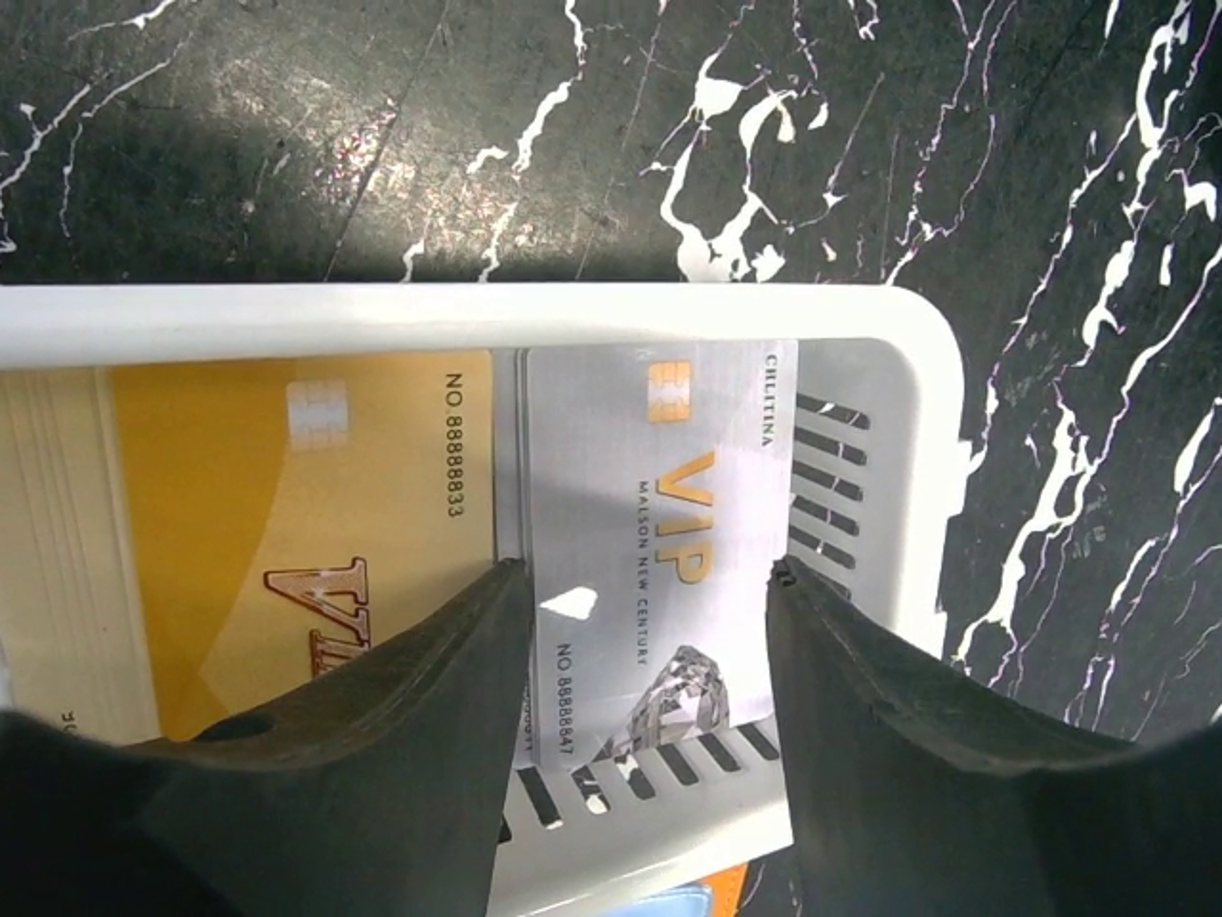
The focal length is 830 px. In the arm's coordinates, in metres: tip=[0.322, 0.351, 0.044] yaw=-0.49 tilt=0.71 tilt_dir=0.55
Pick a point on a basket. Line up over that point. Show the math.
Basket: at (615, 835)
Going straight down, the gripper lands at: (624, 556)
Gap right in the picture ≈ -0.010 m
Gap up in the picture ≈ -0.047 m
Picture right, in the arm's axes = (cos(yaw), sin(yaw)) = (cos(-0.49), sin(-0.49)) = (0.882, -0.471)
Picture up, in the arm's axes = (-sin(yaw), cos(yaw)) = (0.471, 0.882)
Move = gap right * picture right + gap up * picture up = -0.010 * (0.882, -0.471) + (-0.047) * (0.471, 0.882) = (-0.031, -0.037) m
Target = tip + move = (0.322, 0.351) + (-0.031, -0.037) = (0.291, 0.314) m
Length of the move = sqrt((-0.031)^2 + (-0.037)^2) = 0.048 m
Lined up before the move (within 0.02 m)? 0.048 >= 0.02, so no
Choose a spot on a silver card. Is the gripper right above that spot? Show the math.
Silver card: at (655, 421)
Going straight down, the gripper lands at: (624, 556)
Gap right in the picture ≈ 0.006 m
Gap up in the picture ≈ 0.025 m
Picture right, in the arm's axes = (cos(yaw), sin(yaw)) = (cos(-0.49), sin(-0.49)) = (0.882, -0.471)
Picture up, in the arm's axes = (-sin(yaw), cos(yaw)) = (0.471, 0.882)
Move = gap right * picture right + gap up * picture up = 0.006 * (0.882, -0.471) + 0.025 * (0.471, 0.882) = (0.017, 0.019) m
Target = tip + move = (0.322, 0.351) + (0.017, 0.019) = (0.339, 0.370) m
Length of the move = sqrt(0.017^2 + 0.019^2) = 0.025 m
Lined up (within 0.02 m)? 0.025 >= 0.02, so no
